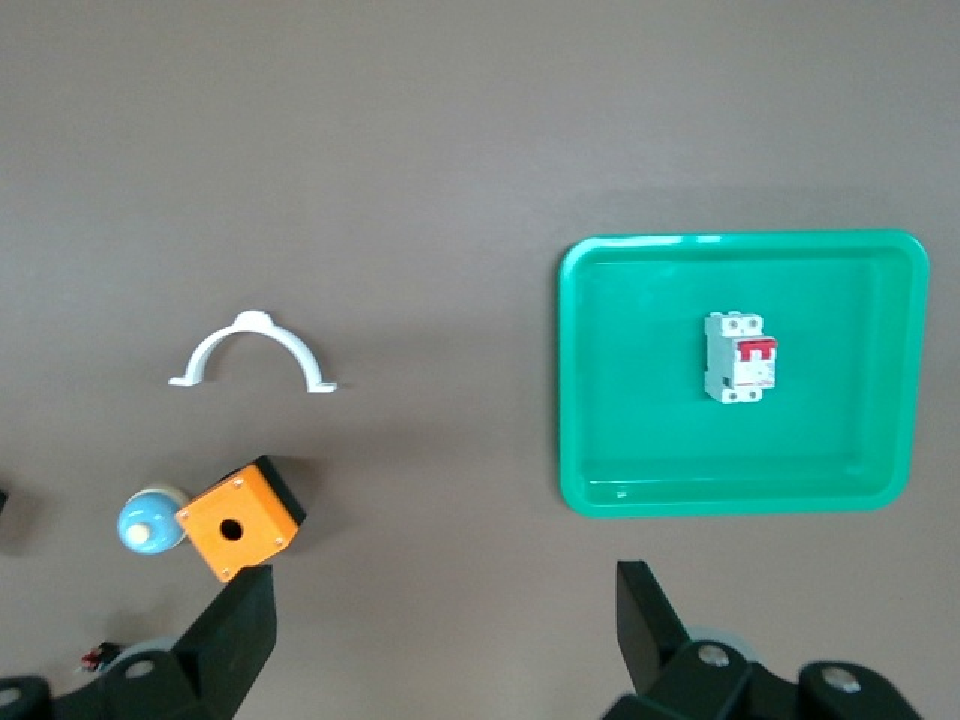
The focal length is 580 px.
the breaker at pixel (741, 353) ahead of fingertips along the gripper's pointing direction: 32.9 centimeters
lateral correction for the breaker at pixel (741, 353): Right
